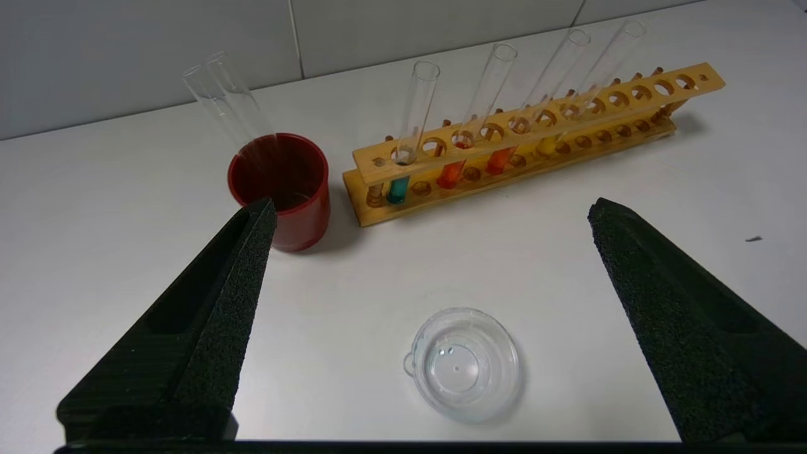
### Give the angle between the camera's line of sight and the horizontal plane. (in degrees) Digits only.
63

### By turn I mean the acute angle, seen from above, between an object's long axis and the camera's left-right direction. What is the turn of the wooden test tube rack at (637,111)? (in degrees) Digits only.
22

